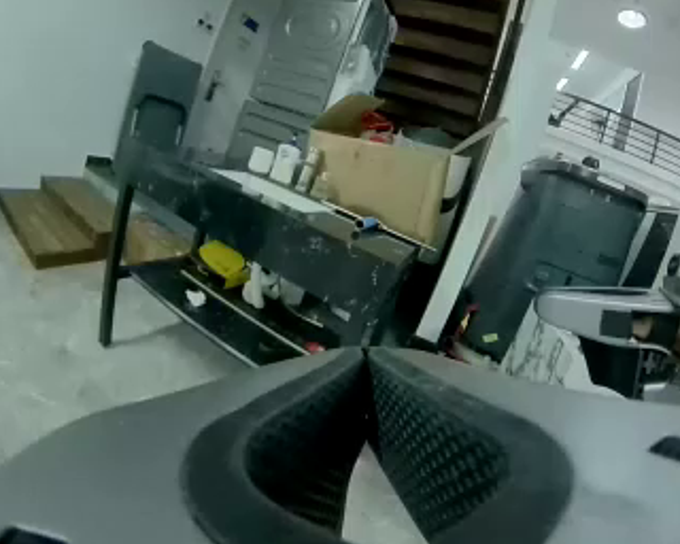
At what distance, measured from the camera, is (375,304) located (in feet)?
2.402

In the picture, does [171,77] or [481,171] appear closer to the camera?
[481,171]

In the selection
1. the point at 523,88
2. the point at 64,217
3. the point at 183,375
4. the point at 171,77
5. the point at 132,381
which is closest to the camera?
the point at 523,88

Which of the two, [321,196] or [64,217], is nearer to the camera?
[321,196]

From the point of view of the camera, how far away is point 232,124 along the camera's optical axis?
11.378ft

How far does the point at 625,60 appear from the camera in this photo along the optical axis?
245.5 cm

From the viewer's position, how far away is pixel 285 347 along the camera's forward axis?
116.7 centimetres

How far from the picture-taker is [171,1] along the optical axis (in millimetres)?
2002

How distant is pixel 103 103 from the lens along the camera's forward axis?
6.692 ft

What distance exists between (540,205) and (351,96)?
0.966m

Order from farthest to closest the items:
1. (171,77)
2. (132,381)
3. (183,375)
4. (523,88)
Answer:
(171,77)
(183,375)
(132,381)
(523,88)

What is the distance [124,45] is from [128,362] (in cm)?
241.2

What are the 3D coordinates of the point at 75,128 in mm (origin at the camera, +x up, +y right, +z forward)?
(998, -2102, 1955)

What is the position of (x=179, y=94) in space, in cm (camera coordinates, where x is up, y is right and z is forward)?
(157.9, -153.6, 252.1)

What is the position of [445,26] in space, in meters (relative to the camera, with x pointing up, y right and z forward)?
(1.904, 0.831, 1.960)

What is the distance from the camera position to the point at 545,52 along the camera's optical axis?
1000mm

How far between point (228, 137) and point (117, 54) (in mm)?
1667

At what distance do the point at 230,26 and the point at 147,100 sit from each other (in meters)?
1.312

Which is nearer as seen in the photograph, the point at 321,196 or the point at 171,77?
the point at 321,196

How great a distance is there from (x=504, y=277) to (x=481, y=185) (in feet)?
1.446

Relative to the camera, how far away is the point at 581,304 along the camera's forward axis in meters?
0.203

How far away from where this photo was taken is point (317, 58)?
141.1 cm

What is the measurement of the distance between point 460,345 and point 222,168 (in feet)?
4.299
